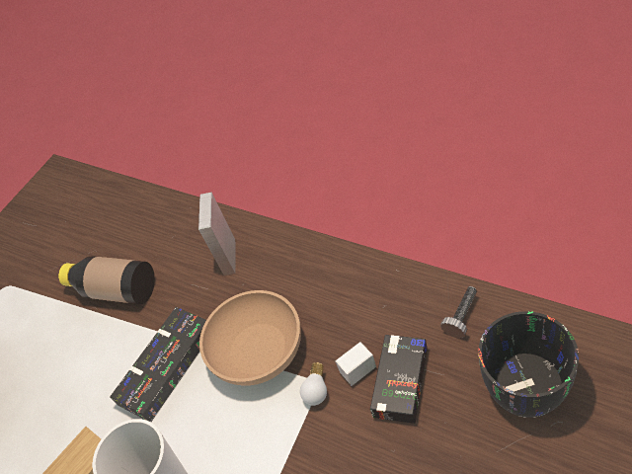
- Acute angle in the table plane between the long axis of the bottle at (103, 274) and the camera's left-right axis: 15°
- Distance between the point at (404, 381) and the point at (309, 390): 4 in
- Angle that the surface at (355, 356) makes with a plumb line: 90°
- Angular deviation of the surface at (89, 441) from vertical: 90°
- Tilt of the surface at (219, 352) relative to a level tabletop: 42°
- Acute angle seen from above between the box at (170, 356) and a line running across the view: 60°
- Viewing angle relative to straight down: 40°
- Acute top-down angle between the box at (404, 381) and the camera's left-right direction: 76°
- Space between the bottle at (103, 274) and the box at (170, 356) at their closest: 2 in
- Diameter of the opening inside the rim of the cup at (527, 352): 3 in
